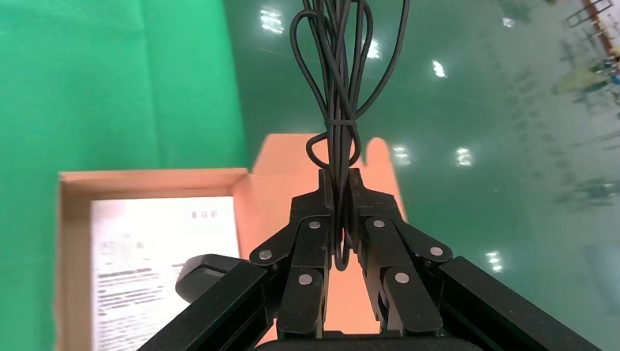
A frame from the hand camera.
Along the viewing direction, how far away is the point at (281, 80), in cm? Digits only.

53.6

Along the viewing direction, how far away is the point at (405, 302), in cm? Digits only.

8.0

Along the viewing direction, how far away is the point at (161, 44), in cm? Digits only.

43.2

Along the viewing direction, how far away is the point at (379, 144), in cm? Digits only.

46.5

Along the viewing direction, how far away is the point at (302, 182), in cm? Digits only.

39.3

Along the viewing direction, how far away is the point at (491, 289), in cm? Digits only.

8.5

